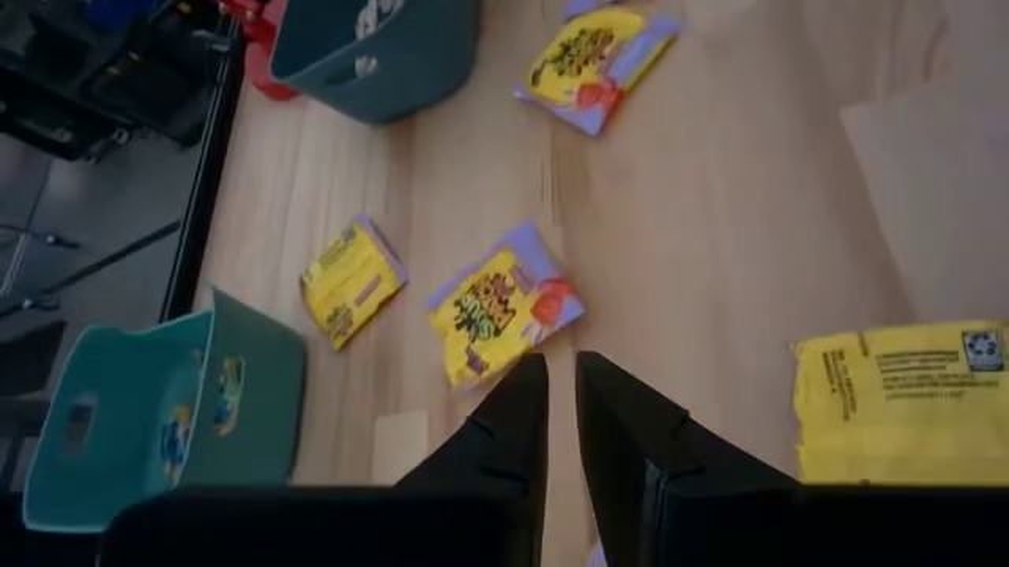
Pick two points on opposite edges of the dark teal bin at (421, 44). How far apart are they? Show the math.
Actual size ≈ 15.0 cm
Edge pixels: (271, 62), (473, 62)
Size in pixels = 473 - 271 = 202 px
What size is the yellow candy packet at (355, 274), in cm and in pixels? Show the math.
Actual size ≈ 7.3 cm
Edge pixels: (313, 317), (386, 244)
Size in pixels = sqrt((386 - 313)^2 + (317 - 244)^2) = 103 px
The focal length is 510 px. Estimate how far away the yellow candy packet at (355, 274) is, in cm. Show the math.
Distance from the camera = focal length * actual size / size in pixels = 510 * 7.3 / 103 = 36.1 cm
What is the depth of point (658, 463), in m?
0.062
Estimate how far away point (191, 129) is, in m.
2.681
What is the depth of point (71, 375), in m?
0.394
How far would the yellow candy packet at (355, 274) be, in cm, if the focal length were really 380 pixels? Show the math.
Distance from the camera = focal length * actual size / size in pixels = 380 * 7.3 / 103 = 26.9 cm
